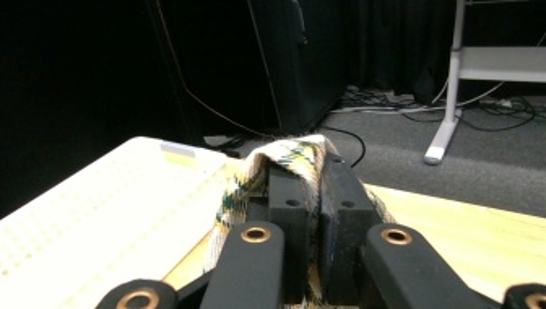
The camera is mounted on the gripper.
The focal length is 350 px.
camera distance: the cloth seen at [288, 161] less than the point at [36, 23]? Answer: Yes
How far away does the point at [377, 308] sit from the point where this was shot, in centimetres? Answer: Approximately 6.9cm
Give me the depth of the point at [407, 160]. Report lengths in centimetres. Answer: Approximately 157.2cm
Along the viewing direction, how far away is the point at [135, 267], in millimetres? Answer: Approximately 378mm
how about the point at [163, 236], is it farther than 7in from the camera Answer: Yes
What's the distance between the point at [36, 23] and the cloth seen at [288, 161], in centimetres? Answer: Approximately 133.3cm
